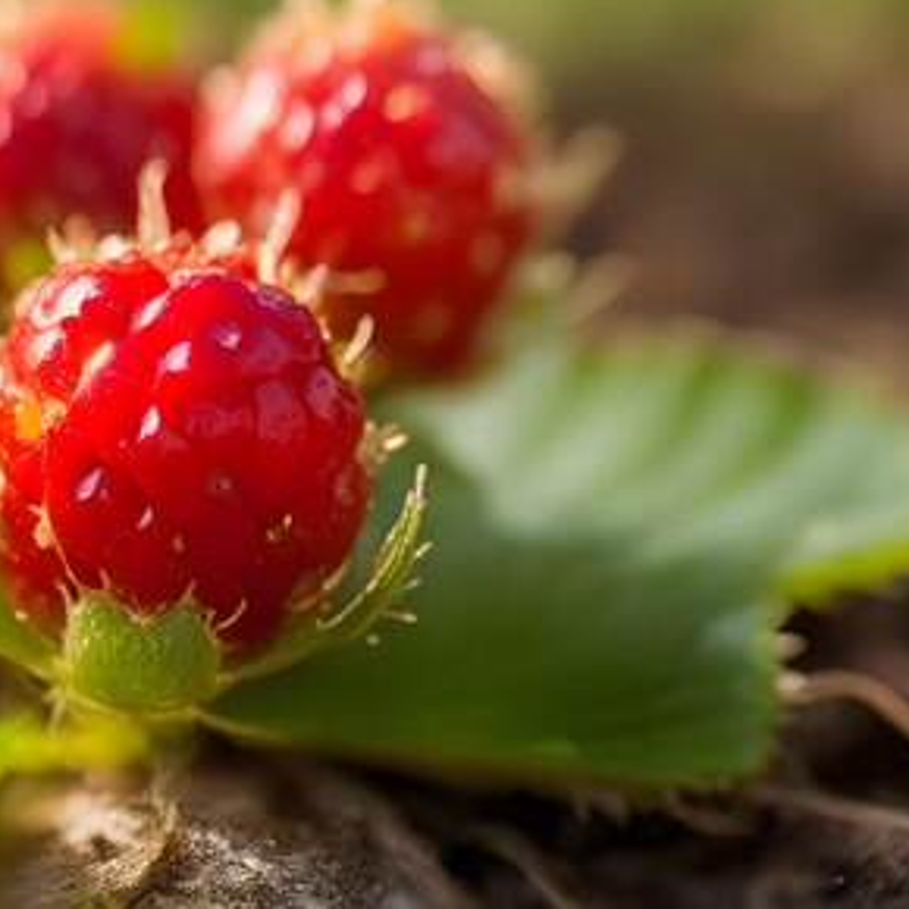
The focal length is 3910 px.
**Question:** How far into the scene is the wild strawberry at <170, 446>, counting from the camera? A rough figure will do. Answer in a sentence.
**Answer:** The picture puts the wild strawberry at <170, 446> at a depth of 5 inches.

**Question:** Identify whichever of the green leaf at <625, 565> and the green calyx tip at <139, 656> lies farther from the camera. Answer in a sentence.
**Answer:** Looking at the green leaf at <625, 565> and the green calyx tip at <139, 656>, the one further back is the green leaf.

